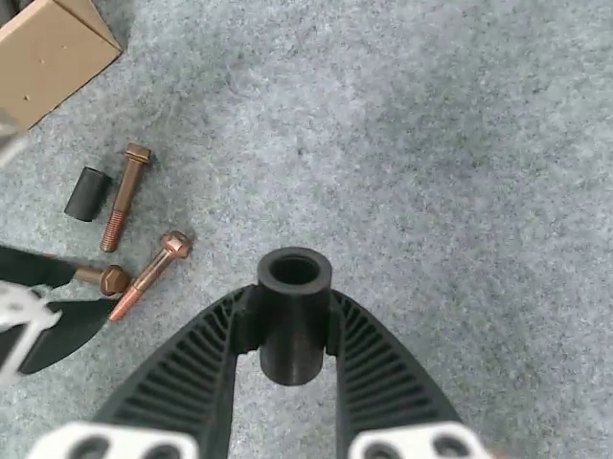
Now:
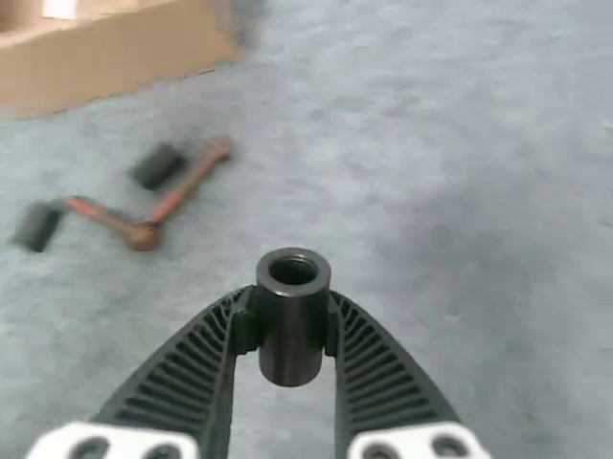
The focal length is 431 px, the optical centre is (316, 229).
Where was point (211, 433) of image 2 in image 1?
on the gripper
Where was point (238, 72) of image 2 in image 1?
[128, 66]
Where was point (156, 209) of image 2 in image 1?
[105, 236]
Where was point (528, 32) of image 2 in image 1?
out of view
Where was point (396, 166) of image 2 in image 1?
[317, 111]
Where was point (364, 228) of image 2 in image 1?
[307, 184]
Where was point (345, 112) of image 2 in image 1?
[249, 71]
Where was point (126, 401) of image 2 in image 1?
on the gripper
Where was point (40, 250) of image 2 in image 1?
hidden
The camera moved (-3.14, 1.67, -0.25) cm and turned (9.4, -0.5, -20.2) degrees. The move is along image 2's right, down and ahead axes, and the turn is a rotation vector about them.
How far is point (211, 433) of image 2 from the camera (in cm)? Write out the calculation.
Match in image 1: it moves with the camera, so can't triangulate
Estimated depth ≈ 8.0 cm
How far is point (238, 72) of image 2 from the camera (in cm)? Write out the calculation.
Match in image 1: (128, 66)
Lens distortion: small
With the camera's turn undone = (128, 66) rotated by (-9.4, 0.5, 20.2) degrees = (195, 92)
Disparity in x = 195 - 238 = -43 px
Pixels from centre = 195 - 316 = -121 px
Depth = (focal length * move right - pixels from centre * move ahead) / disparity = (431 * (-3.14) - (-121) * (-0.25)) / (-43) = (-1353.34 - 30.25) / (-43) = -1383.59 / (-43) = 32.2 cm
